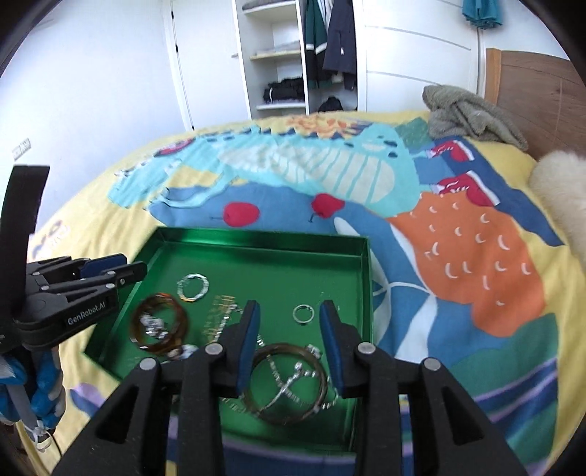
Q1. What's the distance from my viewpoint to point <241, 65>?
A1. About 105.4 cm.

Q2. Tell me the distance from the viewpoint to point <310, 65>.
A2. About 103.6 cm.

Q3. From where this photo was taken, how far away is point <412, 212>?
A3. About 30.2 cm.

Q4. How far is point <202, 198> located from point <126, 384>?
A4. About 39.0 cm.

Q5. depth check: point <241, 164> beyond point <202, 198>? Return a boolean.
A5. True

